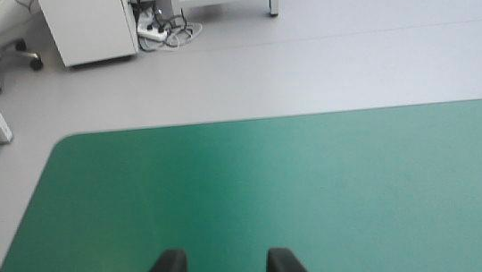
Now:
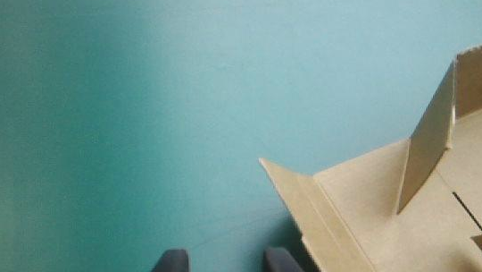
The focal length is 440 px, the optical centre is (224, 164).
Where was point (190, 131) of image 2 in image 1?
[297, 244]
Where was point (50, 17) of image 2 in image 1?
[185, 147]
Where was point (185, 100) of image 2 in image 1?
[292, 216]
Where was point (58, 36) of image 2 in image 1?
[192, 162]
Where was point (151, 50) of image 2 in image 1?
[263, 173]
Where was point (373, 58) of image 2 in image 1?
[462, 179]
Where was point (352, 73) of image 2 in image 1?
[442, 193]
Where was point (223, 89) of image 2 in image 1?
[325, 207]
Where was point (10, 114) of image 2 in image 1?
[158, 227]
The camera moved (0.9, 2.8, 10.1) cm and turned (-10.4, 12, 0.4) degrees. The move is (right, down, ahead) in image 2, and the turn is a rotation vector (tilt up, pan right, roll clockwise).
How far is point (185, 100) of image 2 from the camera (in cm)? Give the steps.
In image 1: (292, 216)
Lens distortion: small
Without the rotation = (292, 216) rotated by (10.4, -12, -0.4) degrees = (199, 135)
Disparity in y = 135 - 100 = 35 px
Pixels from centre = 135 - 164 = -29 px
Depth = (focal length * move down - pixels from centre * move ahead) / disparity = (440 * 2.8 - (-29) * 10.1) / 35 = (1232 - (-292.9)) / 35 = 1524.9 / 35 = 43.6 cm
